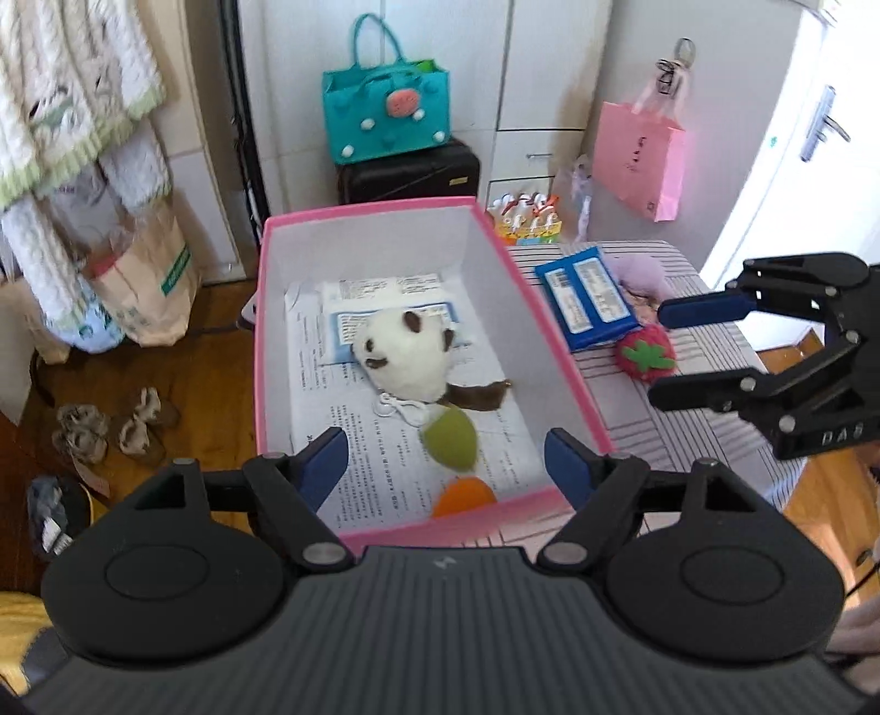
Seen from the camera, the offset of the pink paper bag at x=639, y=147 from the white plush at x=401, y=348 is 55.4 cm to the right, 51.7 cm up and 60.7 cm forward.
Considering only the image's vertical axis, the way the pink box at x=411, y=237 lies from the teal bag at x=386, y=110 is down.
Vertical direction in the photo, the white plush to the black suitcase at x=447, y=170: up.
With respect to the black suitcase at x=447, y=170, the pink paper bag at x=639, y=147 is positioned to the right in the frame.
With the pink box at x=411, y=237 as reference, camera depth of the black suitcase at x=447, y=170: farther.
